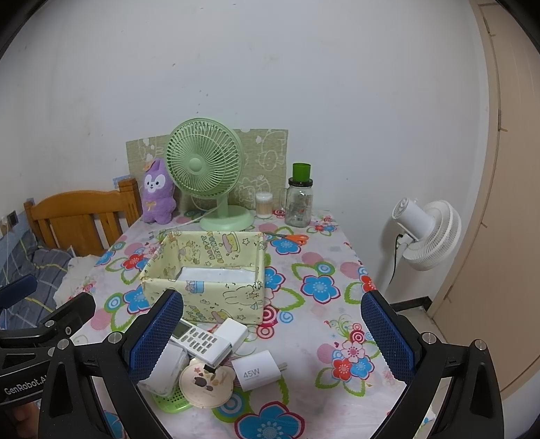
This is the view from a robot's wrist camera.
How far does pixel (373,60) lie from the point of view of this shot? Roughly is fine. It's about 54 centimeters away.
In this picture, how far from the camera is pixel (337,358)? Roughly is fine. Somewhere near 26 centimeters.
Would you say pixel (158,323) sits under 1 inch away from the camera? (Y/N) N
